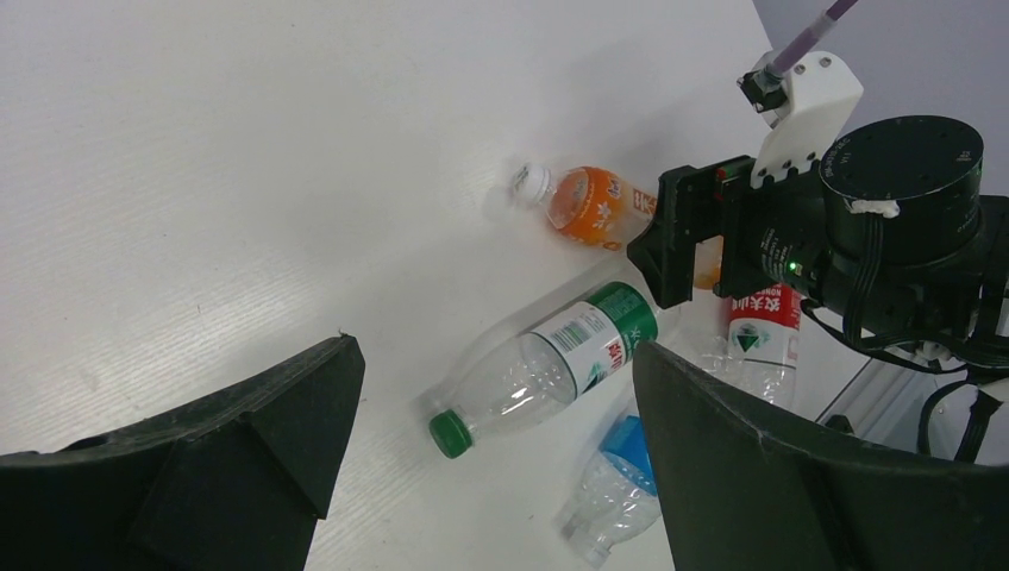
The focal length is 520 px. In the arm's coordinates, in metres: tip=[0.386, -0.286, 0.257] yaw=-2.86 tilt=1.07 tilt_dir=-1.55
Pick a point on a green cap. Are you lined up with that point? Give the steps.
Green cap: pixel (450, 433)
Going straight down, the gripper lands at: (361, 352)
Gap right in the picture ≈ 0.061 m
Gap up in the picture ≈ -0.057 m
Picture right, in the arm's axes = (cos(yaw), sin(yaw)) = (cos(-2.86), sin(-2.86)) = (-0.961, -0.278)
Picture up, in the arm's axes = (-sin(yaw), cos(yaw)) = (0.278, -0.961)
Move = gap right × picture right + gap up × picture up = 0.061 × (-0.961, -0.278) + (-0.057) × (0.278, -0.961) = (-0.074, 0.038) m
New position = tip + move = (0.386, -0.286) + (-0.074, 0.038) = (0.312, -0.248) m
Distance to move = √((-0.074)² + 0.038²) = 0.083 m
Lined up (within 0.02 m)? 0.083 ≥ 0.02, so no
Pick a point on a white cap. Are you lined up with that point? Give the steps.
White cap: pixel (531, 183)
Going straight down, the gripper lands at: (361, 352)
Gap right in the picture ≈ 0.135 m
Gap up in the picture ≈ 0.144 m
Picture right, in the arm's axes = (cos(yaw), sin(yaw)) = (cos(-2.86), sin(-2.86)) = (-0.961, -0.278)
Picture up, in the arm's axes = (-sin(yaw), cos(yaw)) = (0.278, -0.961)
Move = gap right × picture right + gap up × picture up = 0.135 × (-0.961, -0.278) + 0.144 × (0.278, -0.961) = (-0.090, -0.176) m
New position = tip + move = (0.386, -0.286) + (-0.090, -0.176) = (0.296, -0.462) m
Distance to move = √((-0.090)² + (-0.176)²) = 0.198 m
Lined up (within 0.02 m)? 0.198 ≥ 0.02, so no
